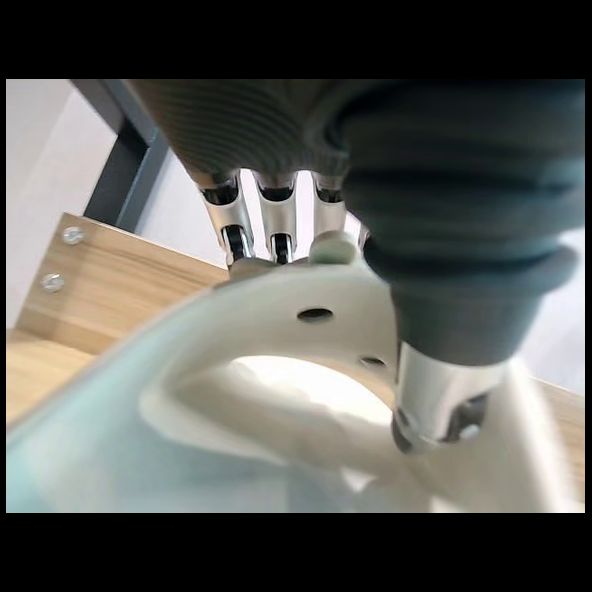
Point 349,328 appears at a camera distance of 9.9 cm.
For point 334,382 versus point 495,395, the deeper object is point 334,382.
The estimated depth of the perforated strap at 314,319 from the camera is 10.1 cm.
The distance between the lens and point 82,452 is 8.0 cm.
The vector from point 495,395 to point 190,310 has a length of 11.8 cm.
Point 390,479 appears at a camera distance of 9.8 cm.
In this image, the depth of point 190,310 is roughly 11.3 cm.
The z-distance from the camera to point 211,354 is 11.1 cm.
